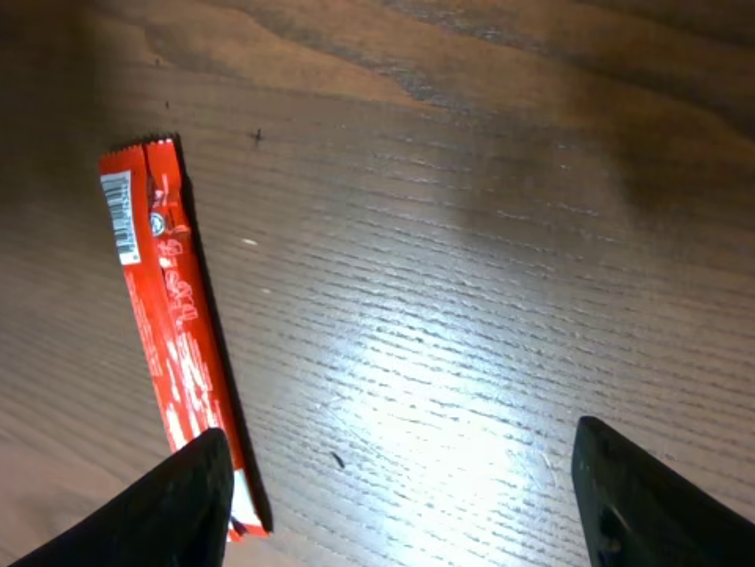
depth to the red packet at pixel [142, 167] (millimetres): 176
lateral correction for the red packet: left
